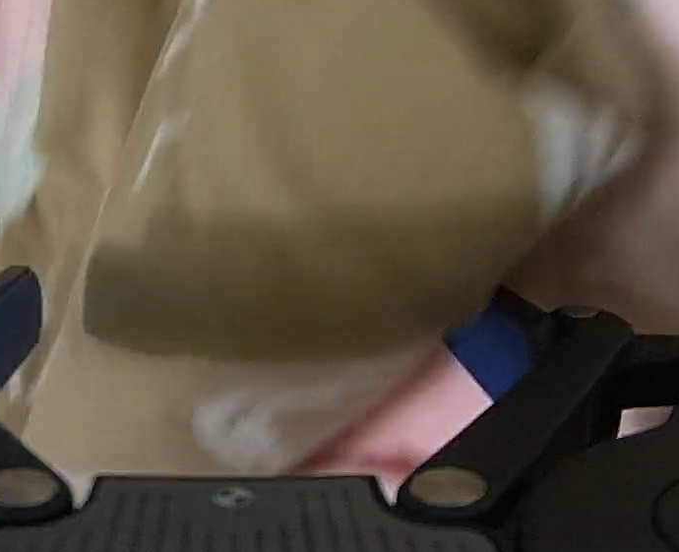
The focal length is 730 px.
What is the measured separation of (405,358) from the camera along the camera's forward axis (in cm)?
14.4

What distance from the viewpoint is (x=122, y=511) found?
0.060 m

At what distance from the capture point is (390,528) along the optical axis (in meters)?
0.061

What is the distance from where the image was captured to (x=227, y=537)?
2.31 inches

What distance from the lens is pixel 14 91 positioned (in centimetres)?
54.0

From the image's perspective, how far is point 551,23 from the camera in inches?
4.63

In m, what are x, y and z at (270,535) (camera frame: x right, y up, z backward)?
(-0.005, -0.022, -0.059)

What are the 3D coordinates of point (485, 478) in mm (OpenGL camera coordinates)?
(14, -20, -67)

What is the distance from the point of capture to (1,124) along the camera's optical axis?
1.921 ft

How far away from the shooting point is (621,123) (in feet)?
0.361

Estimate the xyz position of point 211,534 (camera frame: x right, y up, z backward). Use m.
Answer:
(-0.010, -0.022, -0.059)

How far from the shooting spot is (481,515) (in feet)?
0.206
